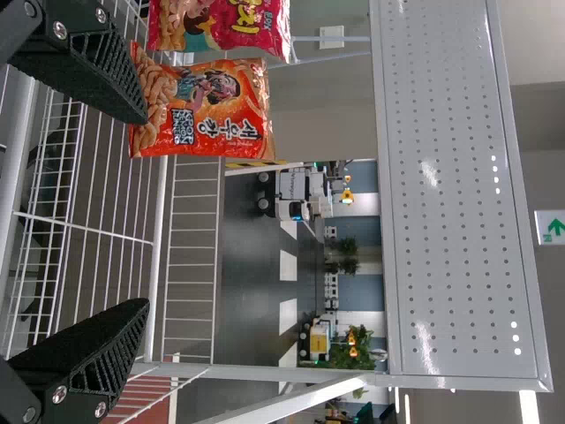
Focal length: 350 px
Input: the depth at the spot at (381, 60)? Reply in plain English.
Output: The depth is 54.4 cm.
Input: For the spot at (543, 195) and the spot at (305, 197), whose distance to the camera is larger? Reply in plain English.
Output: My answer is the spot at (305, 197).
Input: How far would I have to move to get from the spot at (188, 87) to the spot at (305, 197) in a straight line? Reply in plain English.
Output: Close to 390.7 cm.
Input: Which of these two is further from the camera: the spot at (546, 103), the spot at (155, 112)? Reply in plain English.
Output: The spot at (546, 103) is further.
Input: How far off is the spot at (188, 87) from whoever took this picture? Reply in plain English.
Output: About 49.5 cm.
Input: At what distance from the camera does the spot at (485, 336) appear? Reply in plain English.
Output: About 44.3 cm.
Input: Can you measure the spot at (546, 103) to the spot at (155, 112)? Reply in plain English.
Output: About 182.8 cm.
